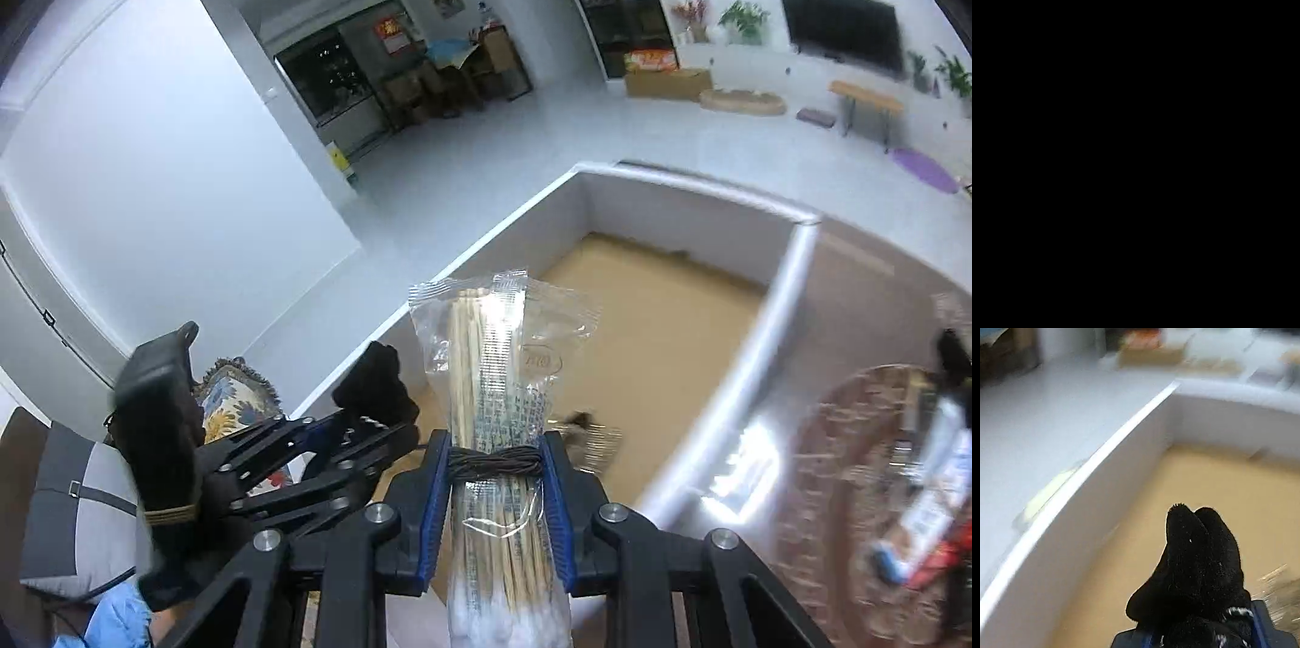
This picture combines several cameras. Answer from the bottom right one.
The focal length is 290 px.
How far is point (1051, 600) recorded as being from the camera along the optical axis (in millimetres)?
233

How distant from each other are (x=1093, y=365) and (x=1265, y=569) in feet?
11.025

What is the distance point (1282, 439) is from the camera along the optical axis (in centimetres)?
39.1

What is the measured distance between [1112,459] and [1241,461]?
19.9 cm

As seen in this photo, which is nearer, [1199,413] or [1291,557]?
[1291,557]

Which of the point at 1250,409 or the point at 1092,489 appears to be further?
the point at 1250,409

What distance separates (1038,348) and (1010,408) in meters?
1.318

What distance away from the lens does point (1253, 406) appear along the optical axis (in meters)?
0.386

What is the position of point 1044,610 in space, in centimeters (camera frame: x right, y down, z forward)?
(-8.8, 10.1, 22.5)

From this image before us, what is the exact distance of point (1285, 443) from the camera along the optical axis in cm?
39.3

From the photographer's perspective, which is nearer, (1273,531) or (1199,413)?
(1273,531)

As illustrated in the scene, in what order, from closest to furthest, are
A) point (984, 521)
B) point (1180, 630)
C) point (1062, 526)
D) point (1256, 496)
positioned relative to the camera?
point (1180, 630) < point (1062, 526) < point (1256, 496) < point (984, 521)

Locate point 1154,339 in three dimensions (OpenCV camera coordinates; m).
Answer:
(0.082, -1.662, 2.907)

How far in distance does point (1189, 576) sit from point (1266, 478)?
31.9cm

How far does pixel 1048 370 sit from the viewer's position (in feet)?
10.766

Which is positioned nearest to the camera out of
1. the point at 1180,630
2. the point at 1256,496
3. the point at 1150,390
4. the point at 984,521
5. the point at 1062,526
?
the point at 1180,630

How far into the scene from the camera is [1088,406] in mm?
2272

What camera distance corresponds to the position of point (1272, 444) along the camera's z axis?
0.403 meters

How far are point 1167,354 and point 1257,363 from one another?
3.043 ft

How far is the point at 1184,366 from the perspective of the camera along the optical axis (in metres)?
2.713

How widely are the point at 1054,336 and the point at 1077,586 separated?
13.256 ft

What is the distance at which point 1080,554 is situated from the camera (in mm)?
274

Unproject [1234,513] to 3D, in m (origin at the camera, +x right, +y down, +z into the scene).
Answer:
(0.111, 0.029, 0.324)
